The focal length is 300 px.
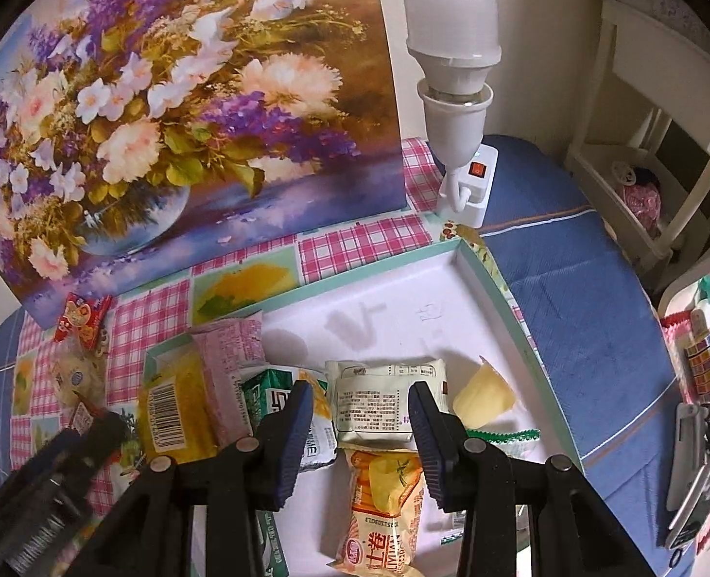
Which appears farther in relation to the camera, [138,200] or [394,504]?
[138,200]

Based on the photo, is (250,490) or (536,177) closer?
(250,490)

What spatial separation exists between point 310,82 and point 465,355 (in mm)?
246

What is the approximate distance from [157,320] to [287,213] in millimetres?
176

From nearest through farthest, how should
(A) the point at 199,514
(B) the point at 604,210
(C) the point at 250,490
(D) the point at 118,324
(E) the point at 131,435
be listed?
1. (C) the point at 250,490
2. (A) the point at 199,514
3. (E) the point at 131,435
4. (D) the point at 118,324
5. (B) the point at 604,210

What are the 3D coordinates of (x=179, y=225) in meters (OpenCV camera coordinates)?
(-0.174, -0.065, 0.256)

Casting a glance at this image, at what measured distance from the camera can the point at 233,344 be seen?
19.2cm

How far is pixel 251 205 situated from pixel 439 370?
0.22 metres

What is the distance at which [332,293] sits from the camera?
9.36 inches

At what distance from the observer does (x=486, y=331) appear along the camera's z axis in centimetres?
21.6

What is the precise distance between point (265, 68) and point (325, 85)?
51mm

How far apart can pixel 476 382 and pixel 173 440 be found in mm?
198

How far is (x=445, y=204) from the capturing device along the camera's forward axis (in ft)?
0.89

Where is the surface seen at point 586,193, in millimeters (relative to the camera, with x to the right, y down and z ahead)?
(344, -149, 331)

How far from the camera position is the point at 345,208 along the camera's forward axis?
282 millimetres

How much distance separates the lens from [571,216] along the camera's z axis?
0.890 ft

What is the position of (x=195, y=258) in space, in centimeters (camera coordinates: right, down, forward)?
(-16.9, -3.4, 28.3)

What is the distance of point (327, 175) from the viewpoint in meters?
0.26

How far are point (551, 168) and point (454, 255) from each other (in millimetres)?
239

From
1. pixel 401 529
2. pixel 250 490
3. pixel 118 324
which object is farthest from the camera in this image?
pixel 118 324

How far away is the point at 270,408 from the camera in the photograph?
0.508 feet

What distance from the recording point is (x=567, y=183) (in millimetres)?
302

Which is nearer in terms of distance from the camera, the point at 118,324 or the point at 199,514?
the point at 199,514
